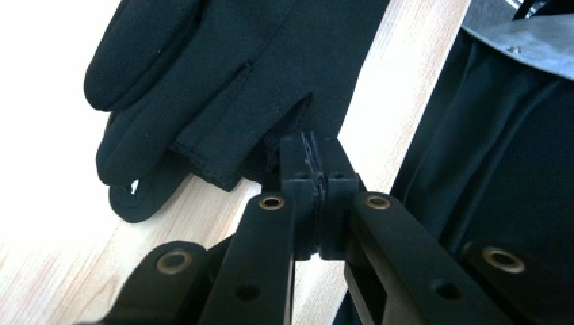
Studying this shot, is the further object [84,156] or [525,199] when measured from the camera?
[525,199]

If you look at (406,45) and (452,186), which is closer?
(406,45)

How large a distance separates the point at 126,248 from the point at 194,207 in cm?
4.0

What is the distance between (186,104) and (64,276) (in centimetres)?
10.8

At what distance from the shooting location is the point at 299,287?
0.17 meters

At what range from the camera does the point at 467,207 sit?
0.700 feet

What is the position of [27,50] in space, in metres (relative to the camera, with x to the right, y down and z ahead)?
(-0.130, -0.056, 0.147)

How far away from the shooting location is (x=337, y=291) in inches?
7.03

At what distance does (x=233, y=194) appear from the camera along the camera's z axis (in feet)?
0.55

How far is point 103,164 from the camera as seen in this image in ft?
0.45

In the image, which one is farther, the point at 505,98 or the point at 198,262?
the point at 505,98

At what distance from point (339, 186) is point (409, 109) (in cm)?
13.2

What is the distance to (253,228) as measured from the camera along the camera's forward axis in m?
0.07

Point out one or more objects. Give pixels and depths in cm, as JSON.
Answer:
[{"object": "glove", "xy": [203, 75], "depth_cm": 13.8}]

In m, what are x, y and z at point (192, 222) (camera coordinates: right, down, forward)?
(-0.052, 0.033, 0.162)

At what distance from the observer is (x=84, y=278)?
15.0 cm

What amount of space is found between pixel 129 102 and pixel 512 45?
269 mm

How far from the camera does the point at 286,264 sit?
0.189ft
